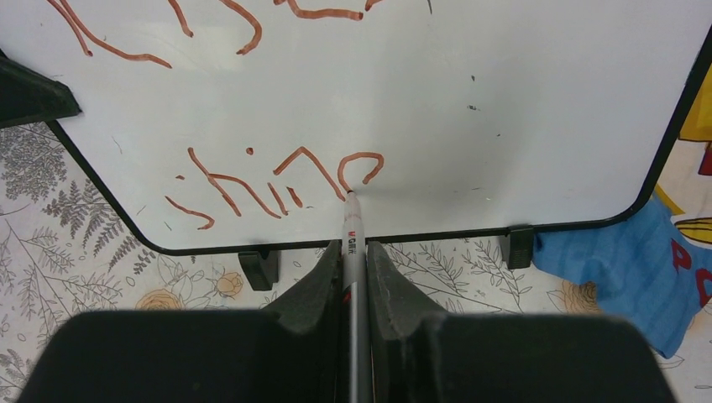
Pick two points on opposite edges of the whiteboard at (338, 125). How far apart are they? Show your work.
True size ≈ 30.0 cm
Edge pixels: (60, 125), (672, 125)
Apparent size = 672 - 60 = 612 px
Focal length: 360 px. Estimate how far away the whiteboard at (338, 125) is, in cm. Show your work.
Distance = focal length · true size / apparent size = 360 · 30.0 / 612 = 17.6 cm
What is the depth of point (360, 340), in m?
0.095
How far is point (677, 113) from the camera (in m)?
0.160
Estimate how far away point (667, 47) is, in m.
0.143
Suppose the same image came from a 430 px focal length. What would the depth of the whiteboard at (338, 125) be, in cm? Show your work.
Distance = focal length · true size / apparent size = 430 · 30.0 / 612 = 21.1 cm
